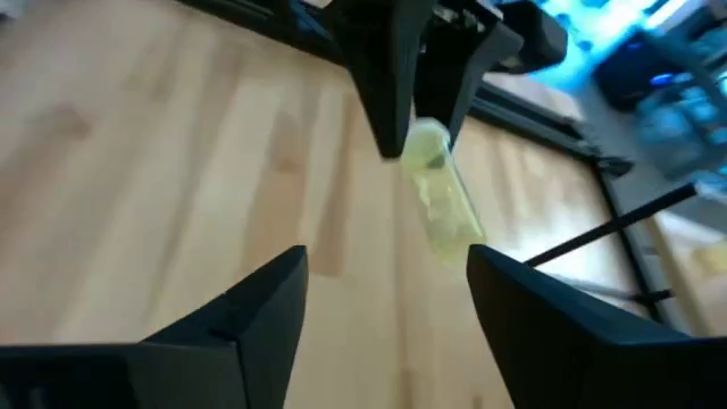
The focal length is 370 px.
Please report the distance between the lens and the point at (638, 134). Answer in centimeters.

278.2

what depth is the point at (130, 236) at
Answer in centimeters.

25.8

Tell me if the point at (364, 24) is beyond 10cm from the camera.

Yep

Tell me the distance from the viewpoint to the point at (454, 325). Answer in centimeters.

33.0

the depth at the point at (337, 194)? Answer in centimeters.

35.2

